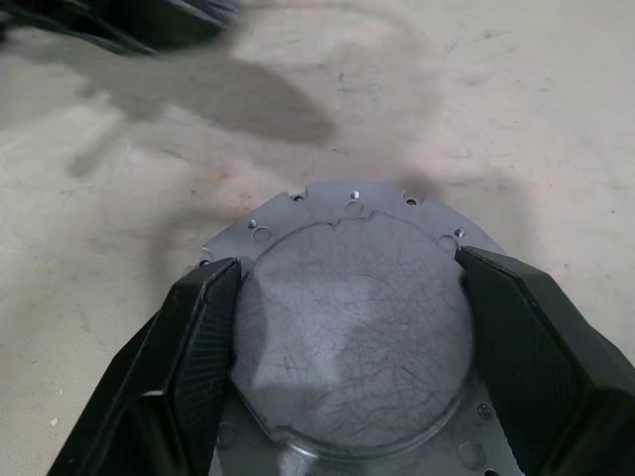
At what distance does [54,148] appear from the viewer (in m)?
0.160

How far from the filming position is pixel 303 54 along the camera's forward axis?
18.3 cm

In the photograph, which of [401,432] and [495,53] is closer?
[401,432]

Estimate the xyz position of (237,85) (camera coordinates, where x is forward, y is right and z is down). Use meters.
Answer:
(0.175, -0.034, -0.068)

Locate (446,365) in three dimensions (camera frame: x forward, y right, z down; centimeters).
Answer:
(8.5, 2.9, 2.8)

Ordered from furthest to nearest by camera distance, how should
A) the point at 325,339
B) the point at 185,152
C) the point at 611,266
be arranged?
the point at 185,152 > the point at 611,266 > the point at 325,339

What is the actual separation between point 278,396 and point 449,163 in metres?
0.111

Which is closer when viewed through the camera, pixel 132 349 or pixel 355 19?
pixel 132 349

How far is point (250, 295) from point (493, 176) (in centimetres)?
10.4

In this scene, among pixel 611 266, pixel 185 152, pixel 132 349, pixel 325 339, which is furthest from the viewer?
pixel 185 152

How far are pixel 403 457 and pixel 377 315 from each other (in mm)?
29

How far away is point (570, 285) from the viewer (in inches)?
4.95

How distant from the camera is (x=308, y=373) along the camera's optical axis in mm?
85

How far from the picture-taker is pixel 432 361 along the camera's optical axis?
0.281 feet

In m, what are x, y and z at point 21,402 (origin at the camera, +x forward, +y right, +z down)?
(0.111, -0.083, 0.047)

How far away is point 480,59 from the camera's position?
176mm

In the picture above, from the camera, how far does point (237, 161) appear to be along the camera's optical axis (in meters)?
0.156

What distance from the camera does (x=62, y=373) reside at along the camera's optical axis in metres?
0.116

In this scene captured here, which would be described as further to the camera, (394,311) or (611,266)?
(611,266)

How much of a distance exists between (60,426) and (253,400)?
0.065 meters

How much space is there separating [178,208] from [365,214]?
0.074 m

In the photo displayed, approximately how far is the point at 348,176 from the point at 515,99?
81mm

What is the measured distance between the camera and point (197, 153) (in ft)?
0.519
